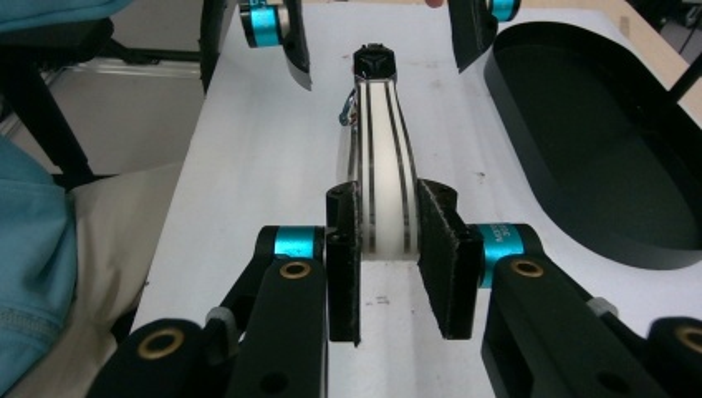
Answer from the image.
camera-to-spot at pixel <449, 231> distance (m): 0.08
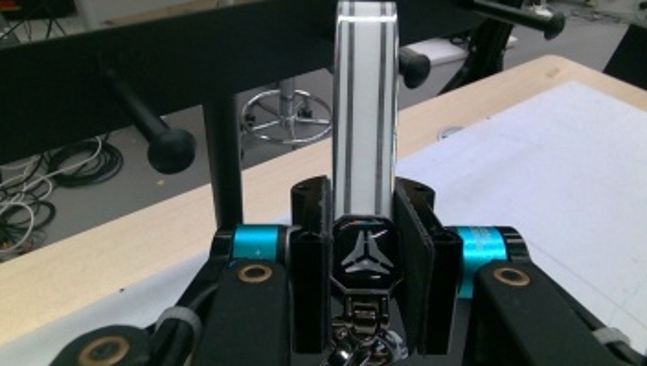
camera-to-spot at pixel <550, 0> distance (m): 3.21
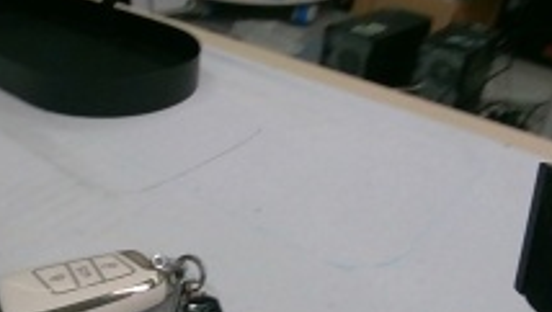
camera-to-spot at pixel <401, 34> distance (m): 1.78
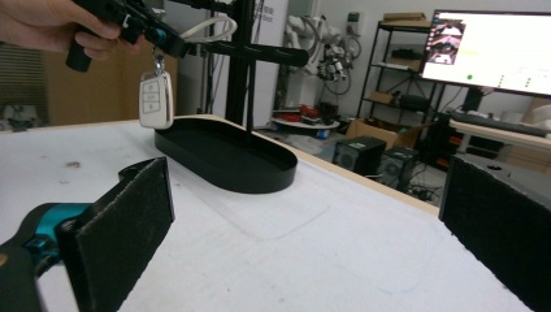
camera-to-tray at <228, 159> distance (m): 0.50
